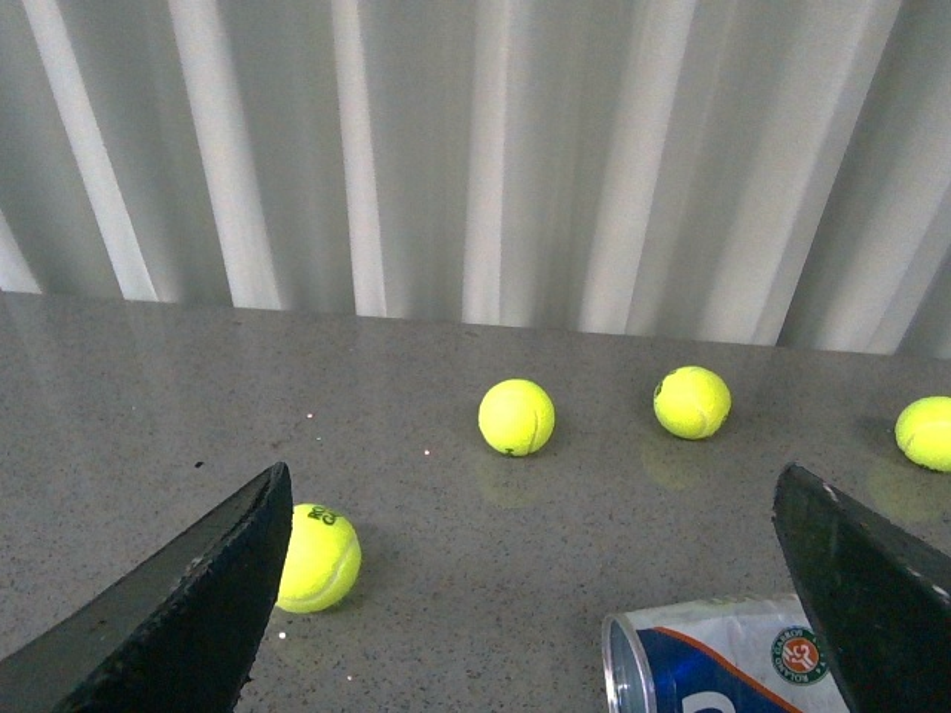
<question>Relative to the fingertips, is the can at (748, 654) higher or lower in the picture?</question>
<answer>lower</answer>
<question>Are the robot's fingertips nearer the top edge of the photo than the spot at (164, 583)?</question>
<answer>yes</answer>
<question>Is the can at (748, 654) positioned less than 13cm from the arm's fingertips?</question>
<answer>no</answer>
